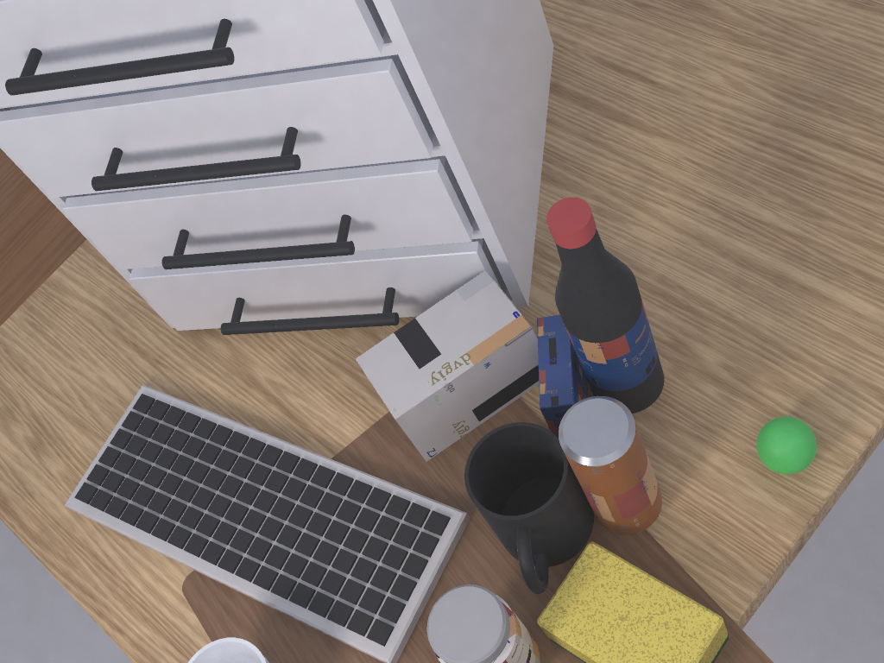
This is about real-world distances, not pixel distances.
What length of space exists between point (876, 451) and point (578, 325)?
3.470 ft

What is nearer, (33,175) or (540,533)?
(540,533)

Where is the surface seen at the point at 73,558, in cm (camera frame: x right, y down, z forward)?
(-32.6, 20.1, 102.4)

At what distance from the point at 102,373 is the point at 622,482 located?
565mm

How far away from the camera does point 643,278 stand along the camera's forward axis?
995 millimetres

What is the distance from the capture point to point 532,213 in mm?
1047

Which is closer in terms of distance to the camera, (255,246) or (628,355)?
(628,355)

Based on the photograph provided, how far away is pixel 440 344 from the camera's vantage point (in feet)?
3.028

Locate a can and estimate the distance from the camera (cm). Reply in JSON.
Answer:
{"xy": [611, 464], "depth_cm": 77.4}

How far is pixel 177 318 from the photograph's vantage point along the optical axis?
108.7 cm

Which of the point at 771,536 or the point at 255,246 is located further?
the point at 255,246

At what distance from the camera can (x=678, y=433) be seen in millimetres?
911

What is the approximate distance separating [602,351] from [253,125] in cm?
30.1

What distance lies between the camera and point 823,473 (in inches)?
33.84

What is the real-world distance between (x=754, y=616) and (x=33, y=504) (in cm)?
103.3

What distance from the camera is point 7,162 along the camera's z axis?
1940 millimetres

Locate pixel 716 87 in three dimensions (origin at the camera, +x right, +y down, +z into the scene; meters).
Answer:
(0.257, -0.228, 1.079)

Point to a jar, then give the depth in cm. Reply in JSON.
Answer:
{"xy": [478, 629], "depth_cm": 77.4}

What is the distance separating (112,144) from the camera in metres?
0.866
